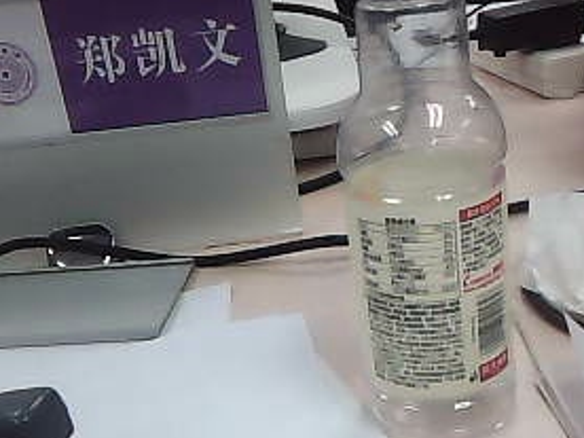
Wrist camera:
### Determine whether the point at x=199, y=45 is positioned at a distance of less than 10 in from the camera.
no

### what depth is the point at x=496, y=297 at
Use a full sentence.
The point at x=496, y=297 is at a depth of 373 mm.

